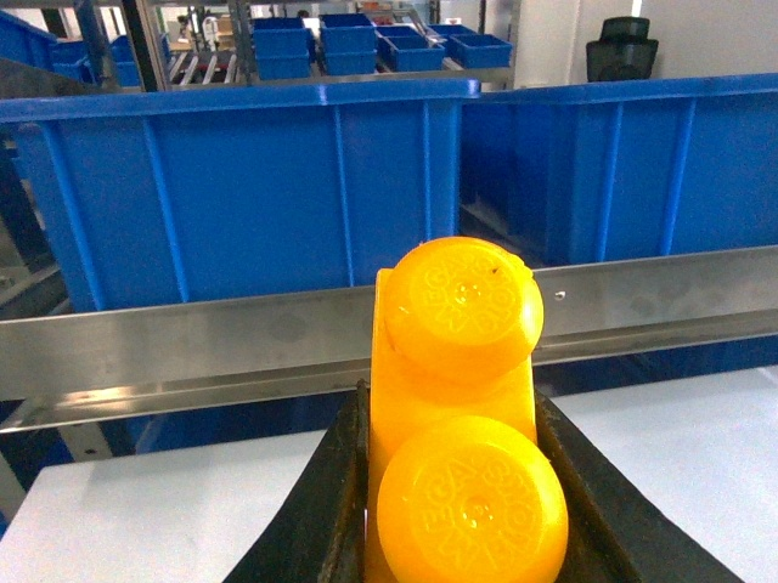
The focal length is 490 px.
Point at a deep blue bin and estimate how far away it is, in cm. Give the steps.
Position in the image: (154, 224)
Opposite edges: (39, 205), (457, 183)
Apparent size = sqrt((457 - 39)**2 + (205 - 183)**2) = 419 px
Real size ~ 30.3 cm
Depth = focal length * real size / apparent size = 490 * 30.3 / 419 = 35.4 cm
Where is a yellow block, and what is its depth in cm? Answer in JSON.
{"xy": [466, 501], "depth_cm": 6.6}
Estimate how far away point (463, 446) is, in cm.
7.0
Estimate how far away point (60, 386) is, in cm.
39.1
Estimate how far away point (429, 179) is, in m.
0.374
